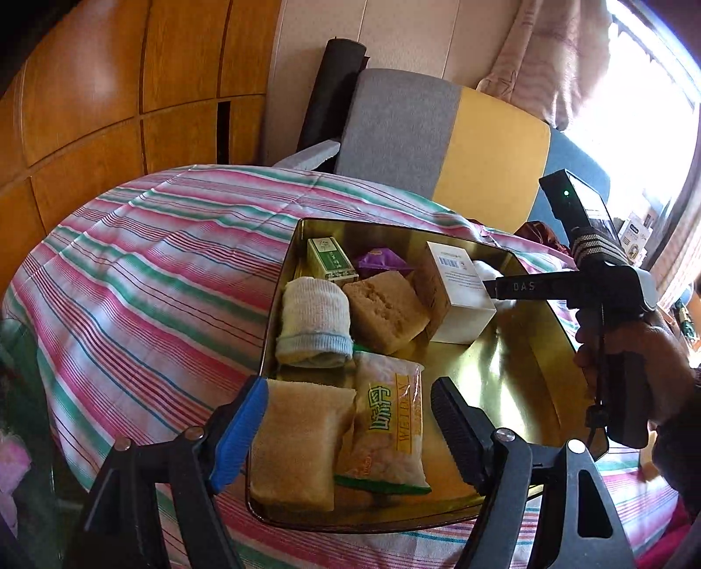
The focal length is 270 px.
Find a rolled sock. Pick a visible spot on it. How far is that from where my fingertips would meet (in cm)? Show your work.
Where the fingertips would meet: pixel (347, 376), depth ≈ 13.1 cm
Rolled sock: pixel (313, 324), depth ≈ 18.9 cm
Forward = object depth − fingertip depth = 18.9 − 13.1 = 5.8 cm
Right of the fingertips ≈ -2.4 cm
Down from the fingertips ≈ -2.2 cm
Distance = √(forward² + right² + down²) = √(5.8² + (-2.4)² + (-2.2)²) = 6.7 cm
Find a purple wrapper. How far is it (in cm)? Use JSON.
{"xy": [378, 260], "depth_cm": 26.2}
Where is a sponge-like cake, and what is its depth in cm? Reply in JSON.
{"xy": [383, 308], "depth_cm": 22.4}
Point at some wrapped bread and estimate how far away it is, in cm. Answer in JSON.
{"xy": [293, 442], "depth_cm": 11.9}
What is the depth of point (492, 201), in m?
0.826
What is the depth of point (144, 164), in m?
0.561
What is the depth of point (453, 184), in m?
0.839
